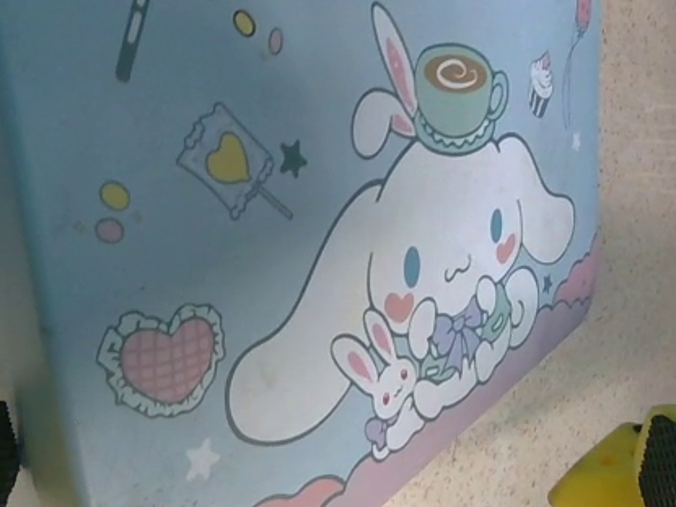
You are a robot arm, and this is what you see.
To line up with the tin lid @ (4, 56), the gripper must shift left.
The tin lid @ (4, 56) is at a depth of 7 centimetres.
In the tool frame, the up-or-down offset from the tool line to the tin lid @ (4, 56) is 6 centimetres up.
